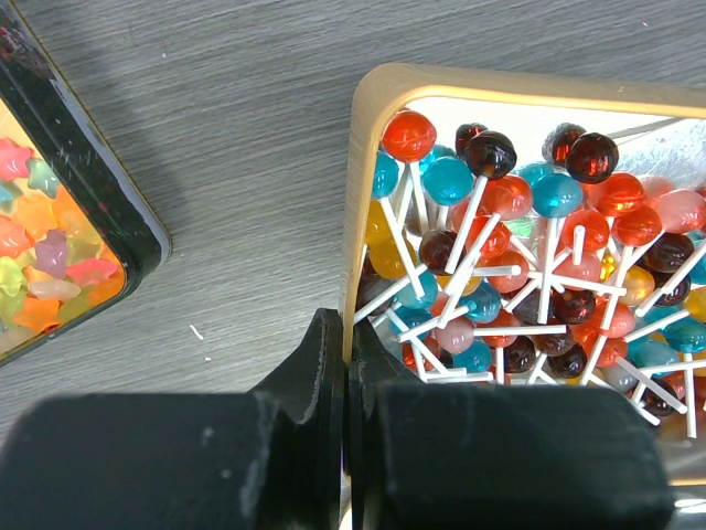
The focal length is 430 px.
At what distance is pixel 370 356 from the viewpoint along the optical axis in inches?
3.93

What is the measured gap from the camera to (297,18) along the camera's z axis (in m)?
0.211

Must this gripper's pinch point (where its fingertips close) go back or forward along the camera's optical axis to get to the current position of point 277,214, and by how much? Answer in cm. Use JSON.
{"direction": "forward", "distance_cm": 8.6}

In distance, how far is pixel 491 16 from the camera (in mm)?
218

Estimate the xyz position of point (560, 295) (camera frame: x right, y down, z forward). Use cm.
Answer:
(7.3, 1.0, 15.1)

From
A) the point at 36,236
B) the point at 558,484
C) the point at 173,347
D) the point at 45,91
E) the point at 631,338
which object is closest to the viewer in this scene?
the point at 558,484

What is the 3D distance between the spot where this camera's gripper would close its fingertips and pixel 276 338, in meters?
0.115

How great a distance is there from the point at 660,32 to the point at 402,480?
11.28 inches

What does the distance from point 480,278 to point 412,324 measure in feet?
0.091

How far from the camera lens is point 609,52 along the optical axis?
0.744 ft

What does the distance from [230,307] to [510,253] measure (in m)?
0.162

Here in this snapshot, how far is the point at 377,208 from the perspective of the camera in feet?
0.435

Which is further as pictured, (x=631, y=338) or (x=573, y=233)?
(x=631, y=338)

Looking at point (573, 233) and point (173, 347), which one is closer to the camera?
point (573, 233)

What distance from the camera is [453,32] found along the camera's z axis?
21.9 cm

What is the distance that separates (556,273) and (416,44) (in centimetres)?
14.1

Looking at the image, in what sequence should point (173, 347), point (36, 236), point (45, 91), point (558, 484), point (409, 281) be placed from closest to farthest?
point (558, 484) → point (409, 281) → point (45, 91) → point (36, 236) → point (173, 347)

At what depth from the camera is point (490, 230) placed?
0.131 meters

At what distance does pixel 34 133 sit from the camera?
16.7cm

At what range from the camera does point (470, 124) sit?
136 mm

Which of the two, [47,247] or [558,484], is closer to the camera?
[558,484]

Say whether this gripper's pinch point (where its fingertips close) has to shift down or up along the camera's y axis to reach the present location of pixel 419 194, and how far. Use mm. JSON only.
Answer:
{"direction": "up", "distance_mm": 41}

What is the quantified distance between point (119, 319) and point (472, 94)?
0.228 m

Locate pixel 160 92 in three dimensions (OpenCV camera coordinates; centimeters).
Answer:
(-9.7, -8.8, 21.5)

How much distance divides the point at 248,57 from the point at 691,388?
0.241 metres

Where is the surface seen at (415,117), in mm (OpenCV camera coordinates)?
(17, -41, 119)

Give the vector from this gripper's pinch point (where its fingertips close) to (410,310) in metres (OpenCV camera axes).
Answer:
(0.023, -0.003, 0.001)
